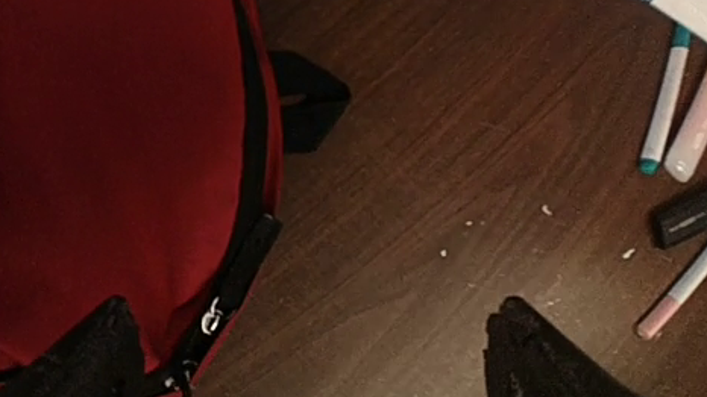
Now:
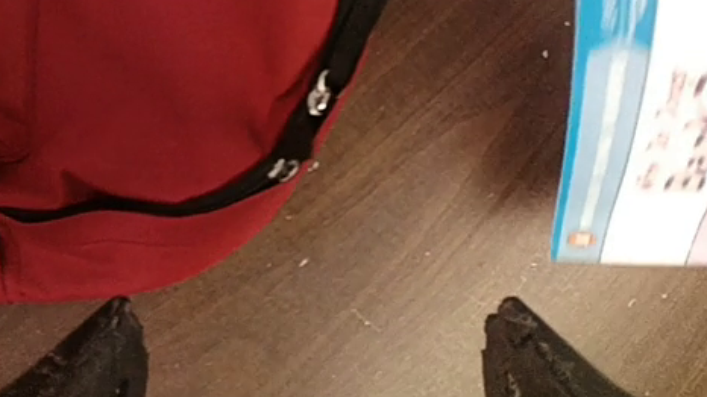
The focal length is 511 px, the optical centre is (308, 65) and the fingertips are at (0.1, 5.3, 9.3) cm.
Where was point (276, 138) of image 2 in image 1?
[173, 348]
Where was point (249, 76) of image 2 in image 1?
[153, 285]
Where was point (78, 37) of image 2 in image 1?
[2, 218]
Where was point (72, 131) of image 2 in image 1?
out of view
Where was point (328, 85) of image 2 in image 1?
[219, 309]
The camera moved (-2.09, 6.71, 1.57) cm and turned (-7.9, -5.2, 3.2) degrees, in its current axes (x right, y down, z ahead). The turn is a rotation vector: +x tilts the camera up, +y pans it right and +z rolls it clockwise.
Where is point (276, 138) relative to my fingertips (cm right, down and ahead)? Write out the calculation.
In image 1: (173, 348)
Lens distortion: too large to triangulate
Depth ~ 18.6 cm
Right of the camera = (x - centre x) * depth / focal length = (276 - 308) * 18.6 / 511 = -1.2 cm
Down from the camera = (y - centre y) * depth / focal length = (138 - 65) * 18.6 / 511 = 2.7 cm
Offset = (right, down, depth) - fingertips = (-1.2, 2.7, 18.6) - (0.1, 5.3, 9.3) = (-1.3, -2.6, 9.3) cm
Is that point where the fingertips would close? no
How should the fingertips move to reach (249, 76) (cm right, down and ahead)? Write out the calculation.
In image 1: (153, 285)
Lens distortion: too large to triangulate
Depth ~ 19.6 cm
Right of the camera = (x - centre x) * depth / focal length = (249 - 308) * 19.6 / 511 = -2.3 cm
Down from the camera = (y - centre y) * depth / focal length = (76 - 65) * 19.6 / 511 = 0.4 cm
Offset = (right, down, depth) - fingertips = (-2.3, 0.4, 19.6) - (0.1, 5.3, 9.3) = (-2.4, -4.9, 10.3) cm
Is that point where the fingertips would close? no
